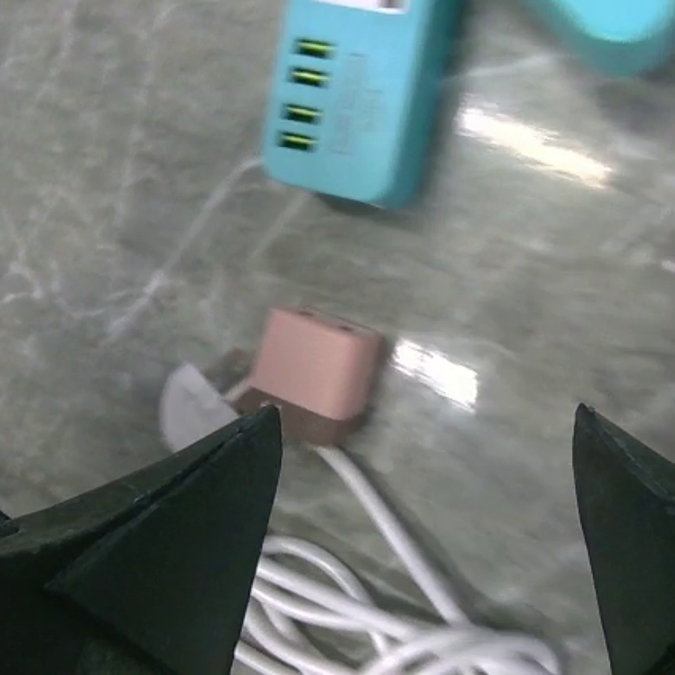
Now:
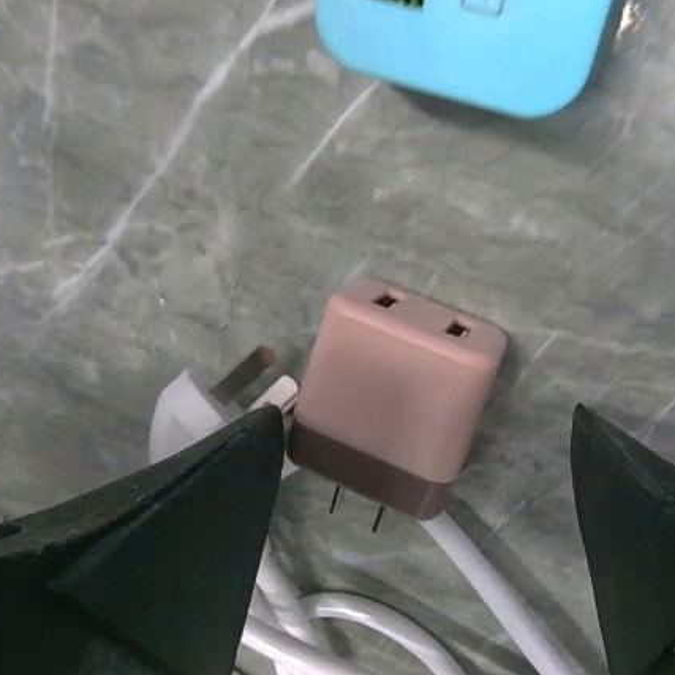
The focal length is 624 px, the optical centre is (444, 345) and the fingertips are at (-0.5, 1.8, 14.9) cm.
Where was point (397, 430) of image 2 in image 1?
[311, 388]
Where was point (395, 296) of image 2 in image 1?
[314, 312]
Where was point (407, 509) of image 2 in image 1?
[315, 439]
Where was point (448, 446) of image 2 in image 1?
[337, 394]
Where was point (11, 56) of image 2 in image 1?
[103, 187]
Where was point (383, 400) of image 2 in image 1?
[302, 368]
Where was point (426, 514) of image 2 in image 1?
[325, 442]
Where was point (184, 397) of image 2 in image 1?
[188, 375]
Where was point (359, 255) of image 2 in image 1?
[297, 293]
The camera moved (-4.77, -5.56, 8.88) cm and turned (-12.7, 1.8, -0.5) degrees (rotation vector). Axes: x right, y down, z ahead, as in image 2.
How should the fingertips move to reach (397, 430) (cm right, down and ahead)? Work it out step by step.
In image 1: (311, 388)
Lens distortion: small
With the camera's turn undone = (311, 388) rotated by (12.7, -1.8, 0.5) degrees = (289, 247)
Disparity in y = 247 - 430 = -183 px
Pixels from centre = 247 - 345 = -98 px
Depth = (focal length * move down - pixels from centre * move ahead) / disparity = (624 * (-5.56) - (-98) * 8.88) / (-183) = (-3469.44 - (-870.24)) / (-183) = -2599.2 / (-183) = 14.2 cm
Right of the camera = (x - centre x) * depth / focal length = (397 - 444) * 14.2 / 624 = -1.1 cm
Down from the camera = (y - centre y) * depth / focal length = (430 - 345) * 14.2 / 624 = 1.9 cm
From the fingertips = (right, down, depth) - fingertips = (-1.1, 1.9, 14.2) - (-0.5, 1.8, 14.9) = (-0.6, 0.1, -0.7) cm
Is that point where the fingertips would close? yes
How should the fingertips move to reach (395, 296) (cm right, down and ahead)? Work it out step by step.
In image 1: (314, 312)
Lens distortion: small
With the camera's turn undone = (314, 312) rotated by (12.7, -1.8, 0.5) degrees = (289, 167)
Disparity in y = 167 - 296 = -129 px
Pixels from centre = 167 - 345 = -178 px
Depth = (focal length * move down - pixels from centre * move ahead) / disparity = (624 * (-5.56) - (-178) * 8.88) / (-129) = (-3469.44 - (-1580.64)) / (-129) = -1888.8 / (-129) = 14.6 cm
Right of the camera = (x - centre x) * depth / focal length = (395 - 444) * 14.6 / 624 = -1.1 cm
Down from the camera = (y - centre y) * depth / focal length = (296 - 345) * 14.6 / 624 = -1.1 cm
From the fingertips = (right, down, depth) - fingertips = (-1.1, -1.1, 14.6) - (-0.5, 1.8, 14.9) = (-0.6, -2.9, -0.3) cm
Is that point where the fingertips would close? no
